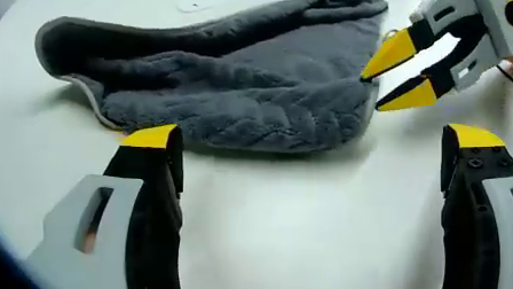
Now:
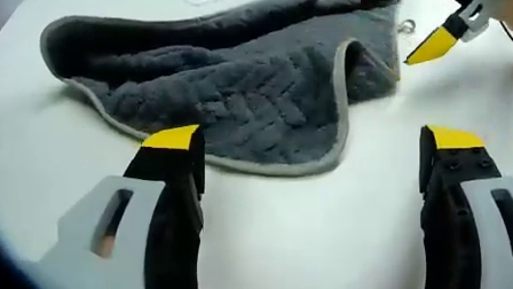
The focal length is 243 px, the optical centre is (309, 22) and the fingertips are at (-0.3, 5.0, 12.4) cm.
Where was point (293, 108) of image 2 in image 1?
[282, 115]
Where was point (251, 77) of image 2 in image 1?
[241, 84]
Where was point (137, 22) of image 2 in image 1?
[130, 28]
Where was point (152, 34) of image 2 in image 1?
[146, 41]
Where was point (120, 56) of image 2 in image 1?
[115, 61]
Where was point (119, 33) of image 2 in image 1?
[113, 38]
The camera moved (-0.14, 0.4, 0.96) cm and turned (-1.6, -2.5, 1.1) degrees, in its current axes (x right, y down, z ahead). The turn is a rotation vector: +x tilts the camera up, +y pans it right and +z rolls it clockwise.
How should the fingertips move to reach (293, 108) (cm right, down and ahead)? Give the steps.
Match in image 1: (282, 115)
Lens distortion: small
With the camera's turn undone = (282, 115) rotated by (1.6, 2.5, -1.1) degrees = (295, 107)
Parallax in x = 295 - 293 = 2 px, too small to triangulate
Estimated depth ~ 17.2 cm
Right of the camera ~ -1.2 cm
Down from the camera ~ 6.3 cm
Offset = (right, down, depth) - fingertips = (-1.2, 6.3, 17.2) - (-0.3, 5.0, 12.4) = (-0.9, 1.3, 4.8) cm
Would closing now pinch that exact spot? no
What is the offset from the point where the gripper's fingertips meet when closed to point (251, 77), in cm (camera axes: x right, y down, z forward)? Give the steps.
Match in image 1: (241, 84)
Lens distortion: small
With the camera's turn undone = (241, 84) rotated by (1.6, 2.5, -1.1) degrees = (254, 77)
Parallax in x = 254 - 251 = 3 px, too small to triangulate
Estimated depth ~ 18.0 cm
Right of the camera ~ -4.5 cm
Down from the camera ~ 4.2 cm
Offset = (right, down, depth) - fingertips = (-4.5, 4.2, 18.0) - (-0.3, 5.0, 12.4) = (-4.2, -0.8, 5.6) cm
Would closing now pinch that exact spot? no
